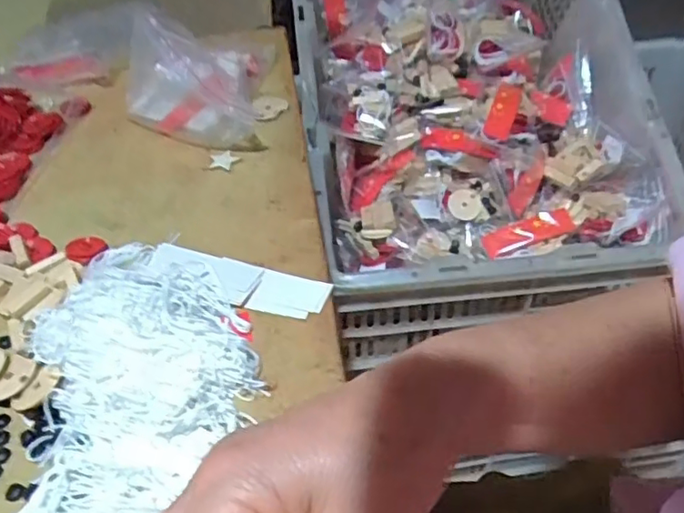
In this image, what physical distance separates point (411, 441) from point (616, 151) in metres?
0.507

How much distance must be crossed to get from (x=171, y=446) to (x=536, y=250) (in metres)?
0.393

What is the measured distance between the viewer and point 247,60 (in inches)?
23.37

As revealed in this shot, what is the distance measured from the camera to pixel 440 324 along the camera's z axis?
0.604 meters

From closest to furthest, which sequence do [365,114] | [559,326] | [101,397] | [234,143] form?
[559,326] < [101,397] < [234,143] < [365,114]

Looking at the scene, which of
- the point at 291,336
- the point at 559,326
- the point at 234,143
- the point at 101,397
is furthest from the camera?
the point at 234,143

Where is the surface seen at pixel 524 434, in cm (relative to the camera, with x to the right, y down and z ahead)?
(8.1, 7.9, 26.8)

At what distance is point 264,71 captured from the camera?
59.8 centimetres

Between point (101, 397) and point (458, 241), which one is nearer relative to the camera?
point (101, 397)

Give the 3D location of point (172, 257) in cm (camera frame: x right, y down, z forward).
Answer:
(-12.4, 0.1, 44.1)

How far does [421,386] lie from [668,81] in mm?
765

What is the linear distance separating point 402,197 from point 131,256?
29.0 centimetres

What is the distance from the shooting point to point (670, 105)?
2.741ft

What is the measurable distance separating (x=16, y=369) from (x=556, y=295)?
460 mm

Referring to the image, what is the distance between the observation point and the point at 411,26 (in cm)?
61.5

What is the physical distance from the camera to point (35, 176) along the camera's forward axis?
0.534 m

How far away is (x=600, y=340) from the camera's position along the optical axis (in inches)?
11.34

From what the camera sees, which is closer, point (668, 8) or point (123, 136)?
point (123, 136)

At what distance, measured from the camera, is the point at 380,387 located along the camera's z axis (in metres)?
0.206

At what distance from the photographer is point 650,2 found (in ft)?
1.970

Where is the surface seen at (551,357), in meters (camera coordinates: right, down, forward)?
(0.091, 0.044, 0.263)

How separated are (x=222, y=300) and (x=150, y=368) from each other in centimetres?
7.7

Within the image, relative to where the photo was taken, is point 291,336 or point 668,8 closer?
point 291,336
